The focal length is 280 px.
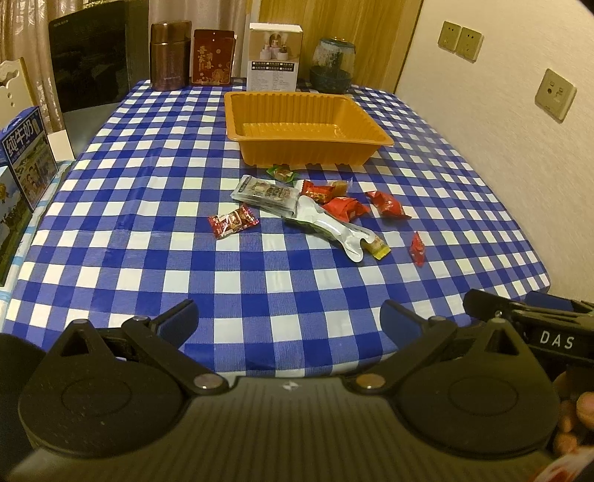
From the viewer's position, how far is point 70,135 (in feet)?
2.55

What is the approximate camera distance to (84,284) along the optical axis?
0.24 m

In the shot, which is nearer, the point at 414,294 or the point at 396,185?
the point at 414,294

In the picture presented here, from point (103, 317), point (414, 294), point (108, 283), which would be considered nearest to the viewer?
point (103, 317)

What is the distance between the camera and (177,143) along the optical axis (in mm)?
451

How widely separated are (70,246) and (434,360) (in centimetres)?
38.1

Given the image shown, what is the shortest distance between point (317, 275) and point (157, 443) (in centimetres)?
27.8

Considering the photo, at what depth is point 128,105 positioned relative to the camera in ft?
1.79

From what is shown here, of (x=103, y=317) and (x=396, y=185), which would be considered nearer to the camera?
(x=103, y=317)

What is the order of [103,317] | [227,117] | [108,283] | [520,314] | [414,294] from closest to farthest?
[520,314] < [103,317] < [108,283] < [414,294] < [227,117]

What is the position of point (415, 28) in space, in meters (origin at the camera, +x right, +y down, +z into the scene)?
(0.424, -0.692, 0.668)

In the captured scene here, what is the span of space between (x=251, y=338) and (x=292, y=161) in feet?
0.98

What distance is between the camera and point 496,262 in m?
0.36

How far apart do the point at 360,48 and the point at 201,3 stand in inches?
41.46

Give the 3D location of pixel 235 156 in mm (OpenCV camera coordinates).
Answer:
(-92, -131, 449)

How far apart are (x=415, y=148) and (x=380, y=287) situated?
424 millimetres

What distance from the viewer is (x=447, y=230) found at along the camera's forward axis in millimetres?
398

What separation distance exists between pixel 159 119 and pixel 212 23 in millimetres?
1175

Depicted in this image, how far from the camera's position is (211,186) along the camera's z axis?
38.9cm

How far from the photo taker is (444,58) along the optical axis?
1.945ft

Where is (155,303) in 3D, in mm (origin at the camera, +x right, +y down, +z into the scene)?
(-136, 70, 251)

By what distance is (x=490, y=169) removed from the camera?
0.52 metres

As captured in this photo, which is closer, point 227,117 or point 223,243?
point 223,243
